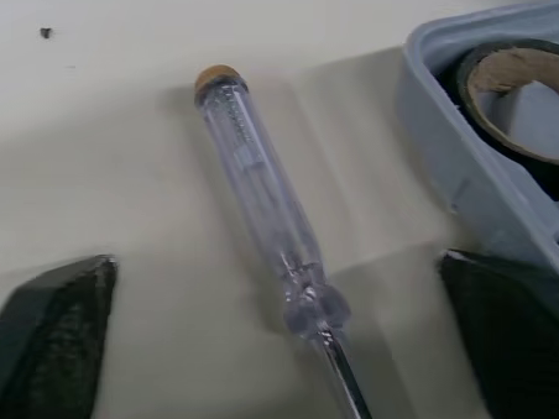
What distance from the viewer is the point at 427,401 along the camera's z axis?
0.307ft

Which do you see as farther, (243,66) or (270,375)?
(243,66)

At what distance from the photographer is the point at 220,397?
0.293 ft

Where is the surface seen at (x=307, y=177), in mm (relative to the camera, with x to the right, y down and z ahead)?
(6, -7, 115)

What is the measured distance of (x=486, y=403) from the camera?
0.086 metres

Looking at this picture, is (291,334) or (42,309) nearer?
(42,309)

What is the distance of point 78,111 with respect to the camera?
0.115 metres

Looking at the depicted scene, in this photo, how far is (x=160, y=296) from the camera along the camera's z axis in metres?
0.097

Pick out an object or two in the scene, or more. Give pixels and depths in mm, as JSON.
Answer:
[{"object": "screwdriver", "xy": [264, 202], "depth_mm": 100}]

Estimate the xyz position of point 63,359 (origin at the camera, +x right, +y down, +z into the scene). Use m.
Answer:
(-0.032, 0.022, 0.068)

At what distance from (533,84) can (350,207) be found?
5.7 cm

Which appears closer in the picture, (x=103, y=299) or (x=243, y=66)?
(x=103, y=299)

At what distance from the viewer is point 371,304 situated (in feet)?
0.337

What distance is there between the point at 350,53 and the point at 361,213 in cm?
4.7

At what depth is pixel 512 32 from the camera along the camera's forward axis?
12.6 cm

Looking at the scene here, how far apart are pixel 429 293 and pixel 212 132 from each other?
59 mm

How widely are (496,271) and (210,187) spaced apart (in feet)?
0.197

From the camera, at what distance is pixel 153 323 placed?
0.094 meters
